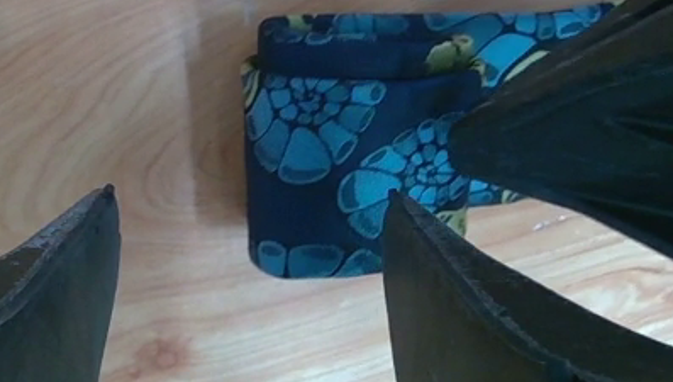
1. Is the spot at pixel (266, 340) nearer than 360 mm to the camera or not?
Yes.
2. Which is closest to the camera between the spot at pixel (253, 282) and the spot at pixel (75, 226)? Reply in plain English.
Comparing how far the spot at pixel (253, 282) and the spot at pixel (75, 226) are from the camera, the nearer is the spot at pixel (75, 226).
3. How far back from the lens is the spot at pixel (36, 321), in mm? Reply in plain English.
Seen from the camera, the spot at pixel (36, 321) lies at a depth of 89 mm.
